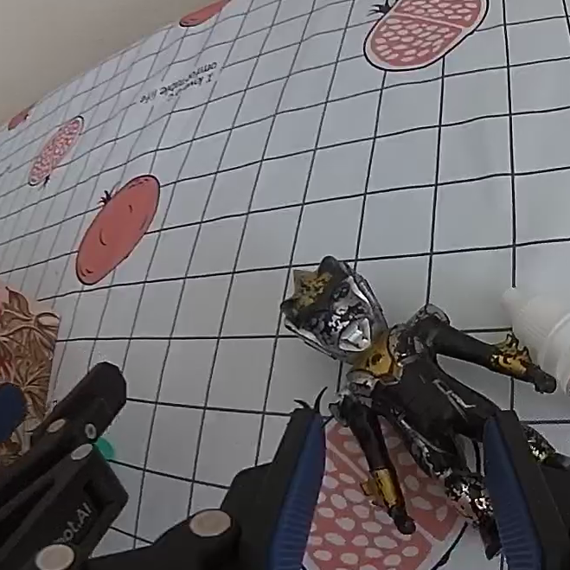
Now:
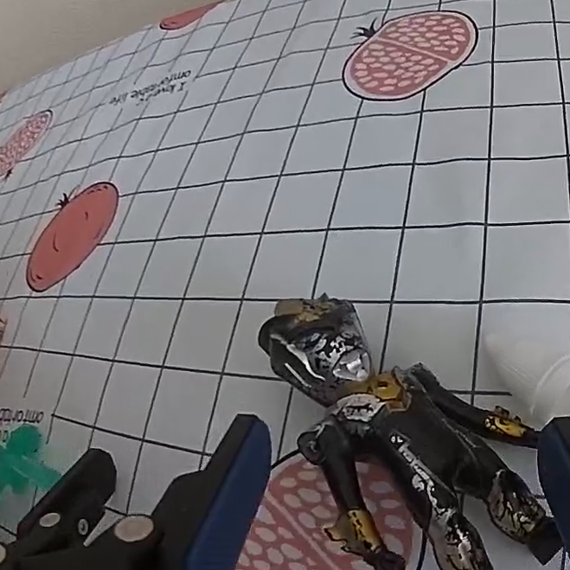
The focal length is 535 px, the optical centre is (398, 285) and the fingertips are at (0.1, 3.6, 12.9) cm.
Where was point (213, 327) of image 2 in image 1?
[264, 296]
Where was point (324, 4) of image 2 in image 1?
out of view
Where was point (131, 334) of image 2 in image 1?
[185, 312]
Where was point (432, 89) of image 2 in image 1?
[450, 55]
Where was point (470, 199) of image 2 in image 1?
[496, 153]
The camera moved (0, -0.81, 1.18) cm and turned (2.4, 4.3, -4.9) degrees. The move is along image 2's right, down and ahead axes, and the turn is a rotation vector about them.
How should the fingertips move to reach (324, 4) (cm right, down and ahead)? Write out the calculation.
Match in image 1: out of view, so can't triangulate
Estimated depth ≈ 28.3 cm
Right of the camera ≈ -4.4 cm
Down from the camera ≈ -16.6 cm
From the fingertips = (right, down, depth) − fingertips = (-4.4, -16.6, 28.3) − (0.1, 3.6, 12.9) = (-4.5, -20.2, 15.4) cm
Between the fingers? no
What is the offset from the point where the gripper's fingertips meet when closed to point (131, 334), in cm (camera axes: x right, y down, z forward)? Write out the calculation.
Match in image 1: (185, 312)
Lens distortion: too large to triangulate
Estimated depth ≈ 20.0 cm
Right of the camera ≈ -11.0 cm
Down from the camera ≈ 2.0 cm
From the fingertips = (right, down, depth) − fingertips = (-11.0, 2.0, 20.0) − (0.1, 3.6, 12.9) = (-11.1, -1.6, 7.1) cm
Between the fingers? no
